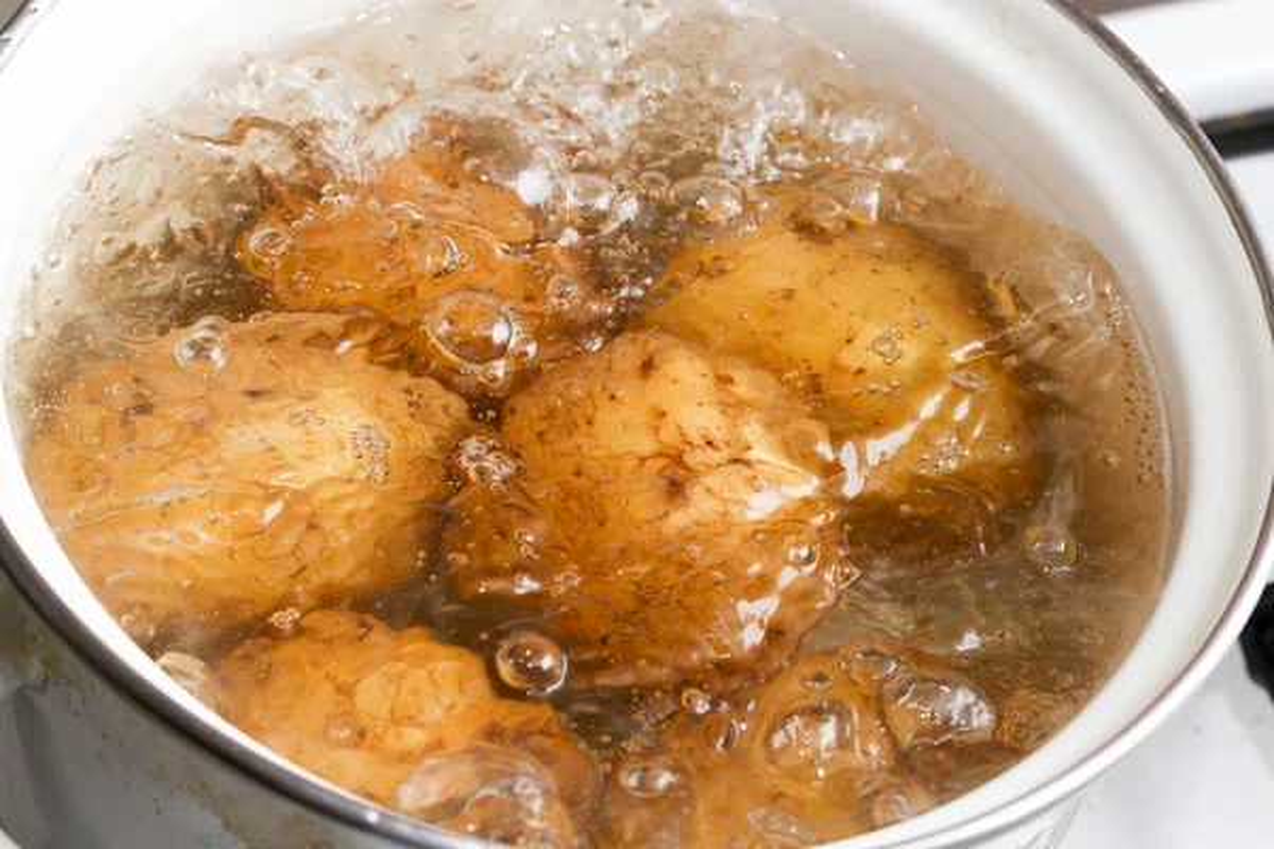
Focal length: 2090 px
Grasp planning: width of the potato at [245, 472]? (in cm) Round it. Leave out the unit.
5

How much length does the bubble at [937, 709] have? (in cm) Round it. Leave out the unit.
2

I need the length of the potato at [245, 472]. (in cm) Round it. Leave out the unit.
7

